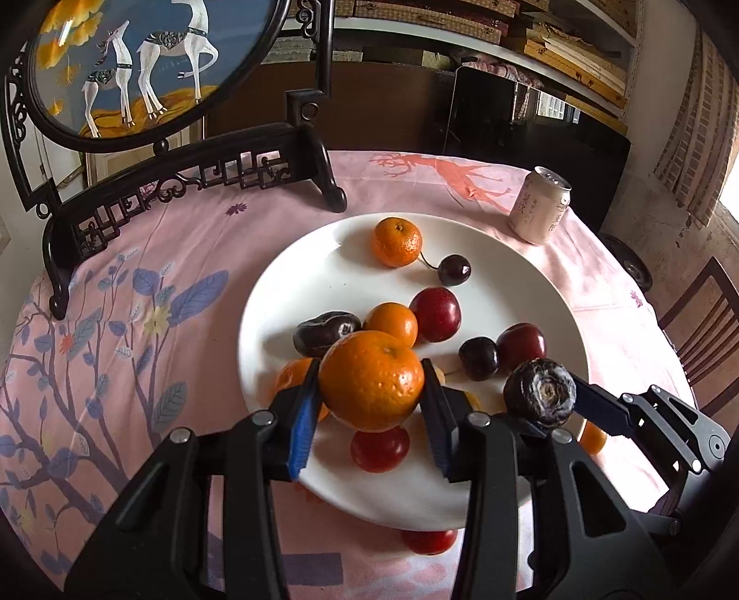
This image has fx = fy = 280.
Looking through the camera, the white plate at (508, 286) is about 9.5 inches away.
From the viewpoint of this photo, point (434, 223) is 10.5 inches away.
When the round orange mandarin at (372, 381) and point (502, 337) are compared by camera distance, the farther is point (502, 337).
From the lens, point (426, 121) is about 34.3 inches away.
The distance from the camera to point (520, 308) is 9.1 inches.
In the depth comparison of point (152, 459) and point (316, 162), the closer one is point (152, 459).
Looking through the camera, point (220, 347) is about 7.2 inches away.
